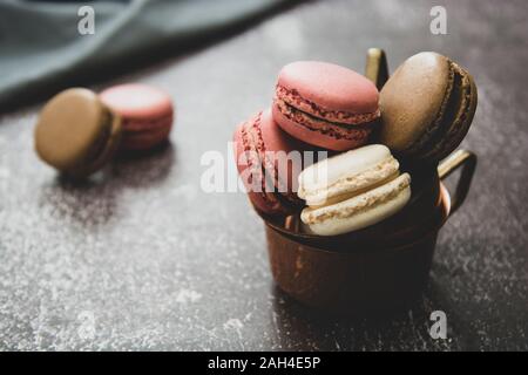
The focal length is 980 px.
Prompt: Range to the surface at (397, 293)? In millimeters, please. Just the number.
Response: 422

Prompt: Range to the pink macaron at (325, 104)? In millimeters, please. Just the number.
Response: 391

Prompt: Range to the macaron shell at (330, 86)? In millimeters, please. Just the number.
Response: 395

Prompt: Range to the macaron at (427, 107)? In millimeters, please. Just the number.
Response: 389

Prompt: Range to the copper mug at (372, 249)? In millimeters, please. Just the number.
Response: 396

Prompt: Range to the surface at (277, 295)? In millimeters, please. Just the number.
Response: 456

